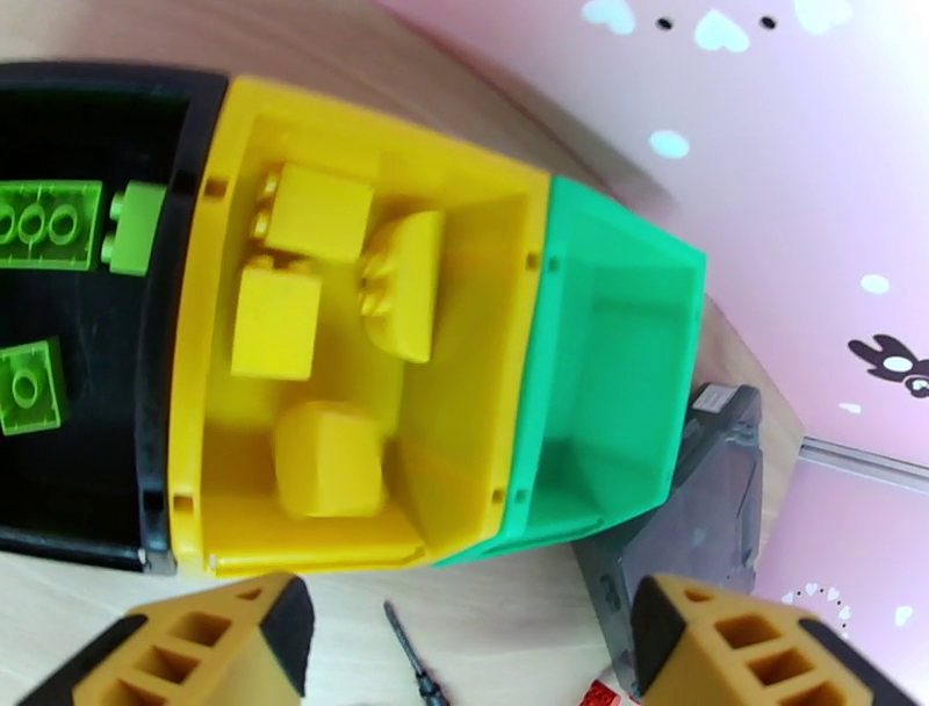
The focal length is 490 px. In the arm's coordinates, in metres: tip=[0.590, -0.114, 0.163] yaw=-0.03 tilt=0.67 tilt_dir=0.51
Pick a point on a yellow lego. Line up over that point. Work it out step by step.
Yellow lego: at (279, 300)
Going straight down, the gripper lands at: (313, 452)
Error right in the picture ≈ -0.010 m
Error up in the picture ≈ 0.058 m
Picture right, in the arm's axes = (cos(yaw), sin(yaw)) = (cos(-0.03), sin(-0.03)) = (1.000, -0.030)
Picture up, in the arm's axes = (-sin(yaw), cos(yaw)) = (0.030, 1.000)
Move = error right × picture right + error up × picture up = -0.010 × (1.000, -0.030) + 0.058 × (0.030, 1.000) = (-0.008, 0.058) m
Target = tip + move = (0.590, -0.114) + (-0.008, 0.058) = (0.582, -0.056) m
Distance to move = √((-0.008)² + 0.058²) = 0.059 m
Lined up before moving (within 0.02 m)? 0.059 ≥ 0.02, so no
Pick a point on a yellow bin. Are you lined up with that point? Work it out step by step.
Yellow bin: at (362, 304)
Going straight down, the gripper lands at: (313, 452)
Error right in the picture ≈ 0.030 m
Error up in the picture ≈ 0.054 m
Picture right, in the arm's axes = (cos(yaw), sin(yaw)) = (cos(-0.03), sin(-0.03)) = (1.000, -0.030)
Picture up, in the arm's axes = (-sin(yaw), cos(yaw)) = (0.030, 1.000)
Move = error right × picture right + error up × picture up = 0.030 × (1.000, -0.030) + 0.054 × (0.030, 1.000) = (0.032, 0.053) m
Target = tip + move = (0.590, -0.114) + (0.032, 0.053) = (0.622, -0.061) m
Distance to move = √(0.032² + 0.053²) = 0.062 m
Lined up (within 0.02 m)? 0.062 ≥ 0.02, so no
